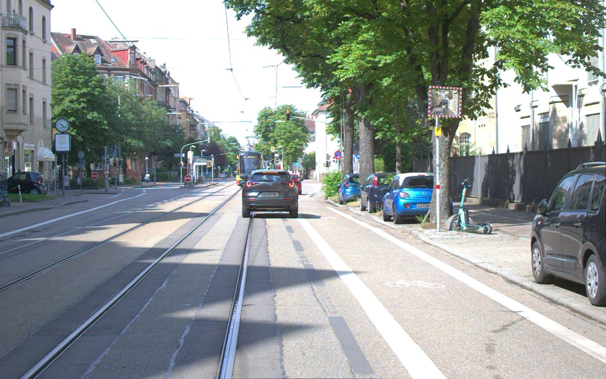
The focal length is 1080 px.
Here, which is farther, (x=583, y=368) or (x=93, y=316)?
(x=93, y=316)

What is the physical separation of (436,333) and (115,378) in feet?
11.9

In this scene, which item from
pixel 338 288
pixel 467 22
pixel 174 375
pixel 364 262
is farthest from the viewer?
pixel 467 22

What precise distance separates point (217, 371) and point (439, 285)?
701 centimetres

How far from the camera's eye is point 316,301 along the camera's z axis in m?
12.7

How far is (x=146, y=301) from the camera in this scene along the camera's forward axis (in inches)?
496

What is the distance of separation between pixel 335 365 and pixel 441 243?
49.1ft

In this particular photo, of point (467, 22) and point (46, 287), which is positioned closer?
point (46, 287)

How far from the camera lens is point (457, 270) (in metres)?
17.1

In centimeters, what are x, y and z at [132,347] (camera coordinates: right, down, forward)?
(-147, 140, 940)

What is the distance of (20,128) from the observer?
73.5m

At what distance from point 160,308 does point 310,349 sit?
312 centimetres

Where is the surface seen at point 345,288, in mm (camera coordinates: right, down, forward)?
(580, 1331, 14097)

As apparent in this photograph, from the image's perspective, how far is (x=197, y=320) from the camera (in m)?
11.1

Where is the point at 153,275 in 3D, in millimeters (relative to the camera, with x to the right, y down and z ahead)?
(-2167, 1313, 15867)

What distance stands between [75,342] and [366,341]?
265 centimetres

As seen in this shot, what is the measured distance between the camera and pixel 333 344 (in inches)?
378

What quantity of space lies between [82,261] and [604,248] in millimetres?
9298

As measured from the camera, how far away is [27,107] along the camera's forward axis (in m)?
73.8

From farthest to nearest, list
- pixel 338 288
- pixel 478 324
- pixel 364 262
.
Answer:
pixel 364 262, pixel 338 288, pixel 478 324

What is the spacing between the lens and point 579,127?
52.9 metres

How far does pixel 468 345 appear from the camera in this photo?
9839 mm

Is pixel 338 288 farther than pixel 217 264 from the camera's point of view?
No
